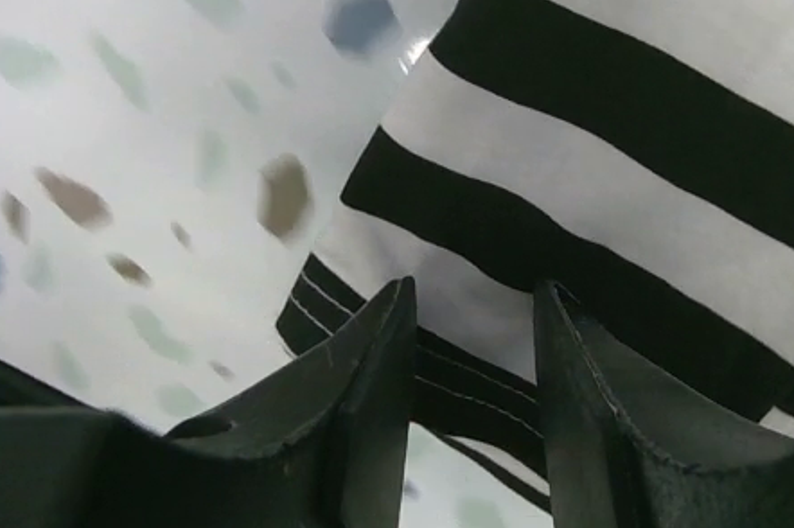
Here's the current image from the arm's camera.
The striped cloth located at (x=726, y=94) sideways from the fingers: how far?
46 mm to the right
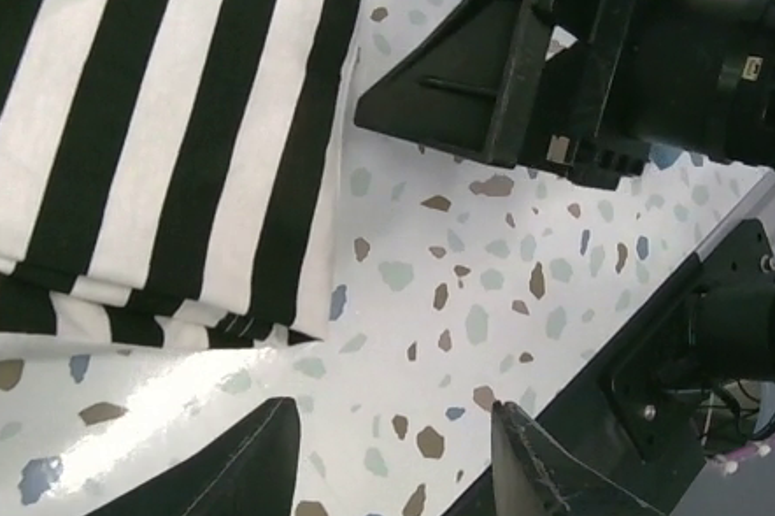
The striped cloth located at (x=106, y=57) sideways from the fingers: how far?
114 mm to the left
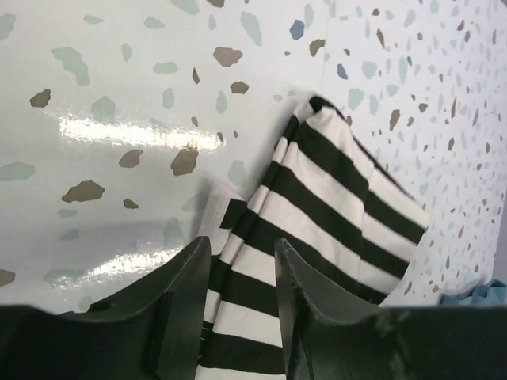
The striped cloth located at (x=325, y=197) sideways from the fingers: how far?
60 mm to the right
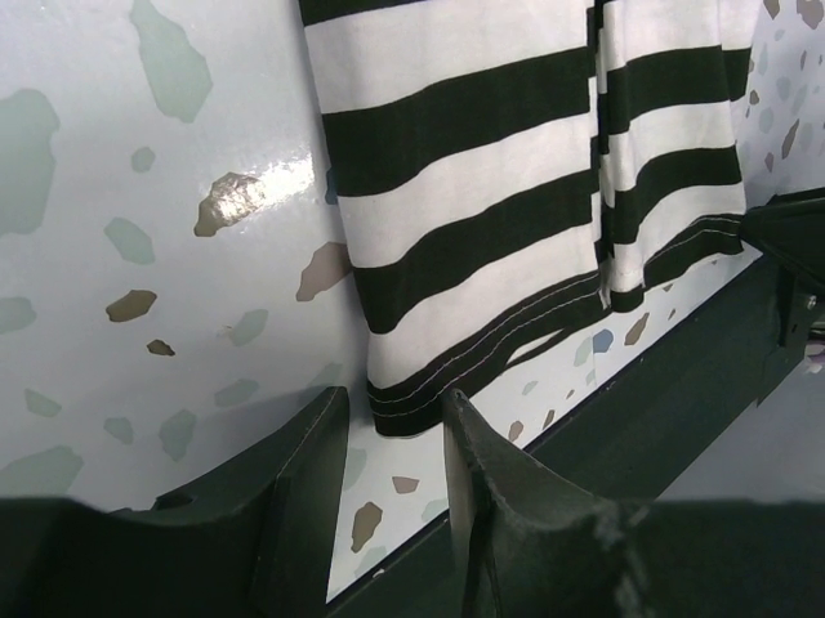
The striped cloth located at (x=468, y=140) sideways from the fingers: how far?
22 mm to the right
